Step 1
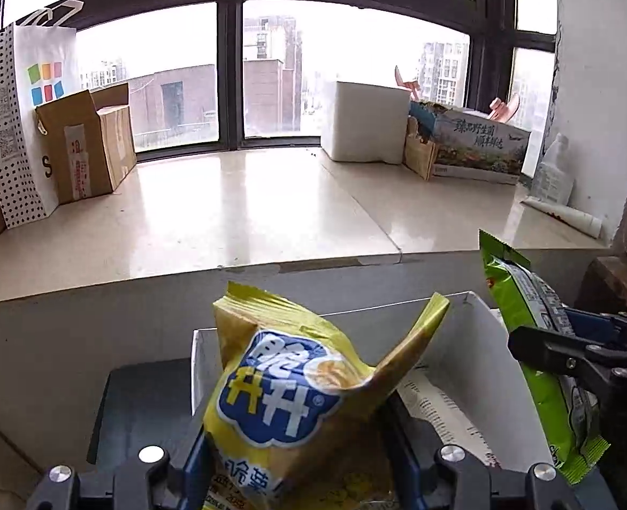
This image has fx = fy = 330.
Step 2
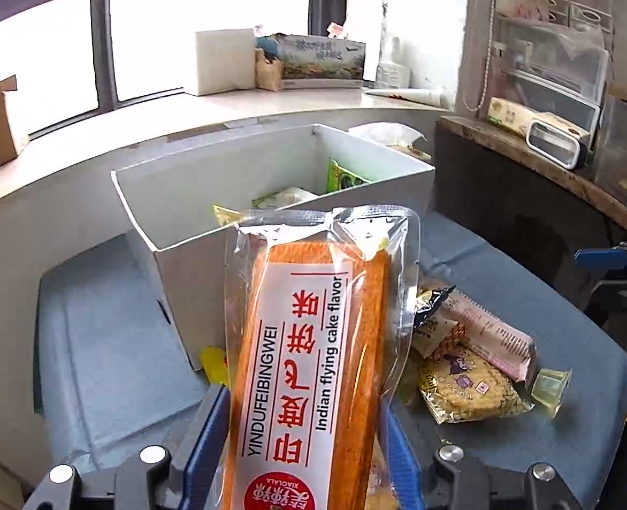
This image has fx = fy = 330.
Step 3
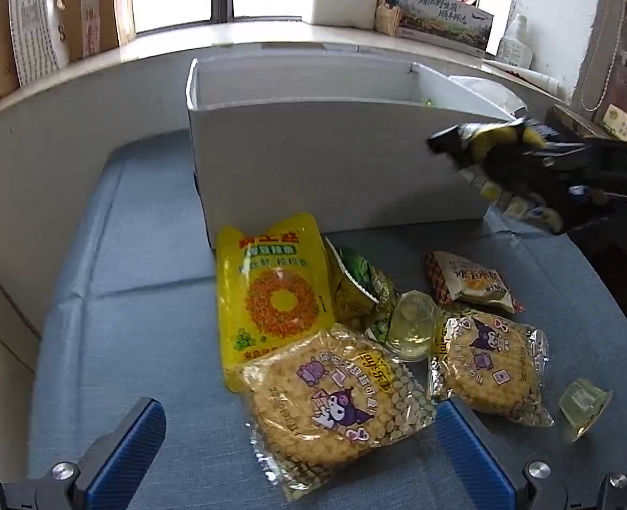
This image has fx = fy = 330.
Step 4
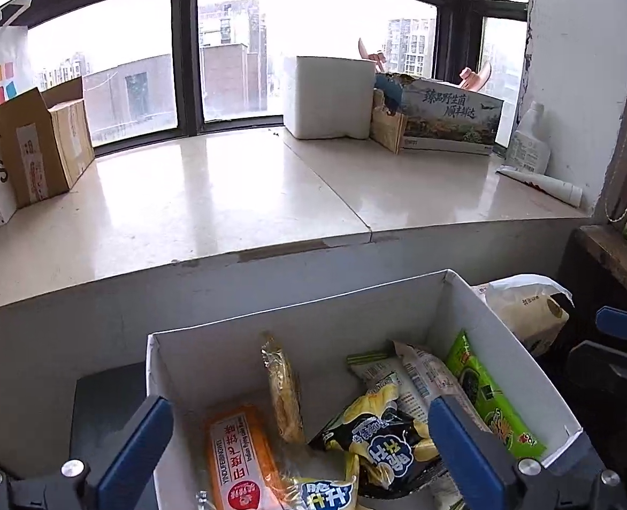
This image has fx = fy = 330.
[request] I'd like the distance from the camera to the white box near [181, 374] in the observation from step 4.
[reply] 10.0 inches.
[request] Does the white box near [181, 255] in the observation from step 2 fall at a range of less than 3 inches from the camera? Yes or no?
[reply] No.
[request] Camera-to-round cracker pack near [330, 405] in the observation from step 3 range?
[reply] 6.2 inches.
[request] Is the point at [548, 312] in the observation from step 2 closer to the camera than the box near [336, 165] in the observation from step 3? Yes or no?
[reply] No.
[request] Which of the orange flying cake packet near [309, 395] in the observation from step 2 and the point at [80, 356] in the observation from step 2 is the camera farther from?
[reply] The point at [80, 356] in the observation from step 2.
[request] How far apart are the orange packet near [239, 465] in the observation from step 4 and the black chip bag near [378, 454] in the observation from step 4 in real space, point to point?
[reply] 4.4 inches.
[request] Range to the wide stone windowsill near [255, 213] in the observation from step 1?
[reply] 17.6 inches.
